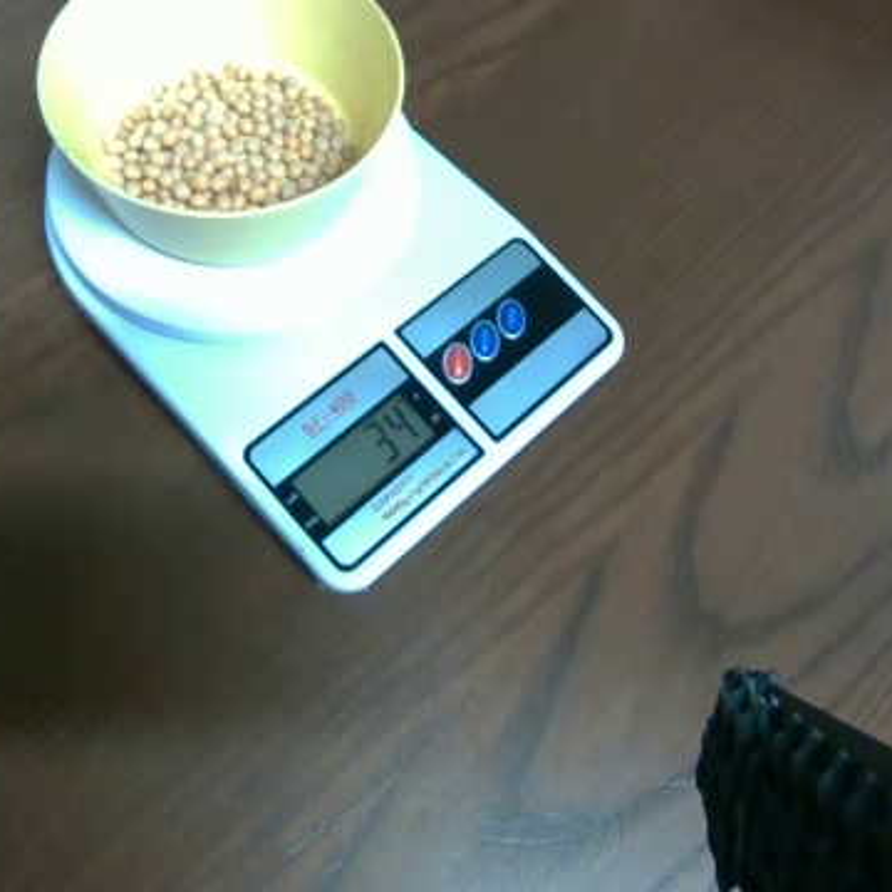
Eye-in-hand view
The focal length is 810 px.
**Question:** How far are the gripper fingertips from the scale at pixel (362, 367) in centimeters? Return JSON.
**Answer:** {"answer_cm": 20.3}

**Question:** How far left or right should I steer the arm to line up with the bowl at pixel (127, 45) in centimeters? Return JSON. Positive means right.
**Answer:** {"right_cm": -7.2}

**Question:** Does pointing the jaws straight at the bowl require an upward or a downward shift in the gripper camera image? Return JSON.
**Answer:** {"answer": "up"}

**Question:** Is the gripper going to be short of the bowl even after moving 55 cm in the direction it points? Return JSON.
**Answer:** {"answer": false}

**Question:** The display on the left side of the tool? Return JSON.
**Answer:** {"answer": false}

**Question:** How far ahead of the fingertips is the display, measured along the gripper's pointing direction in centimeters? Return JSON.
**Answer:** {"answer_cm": 18.0}

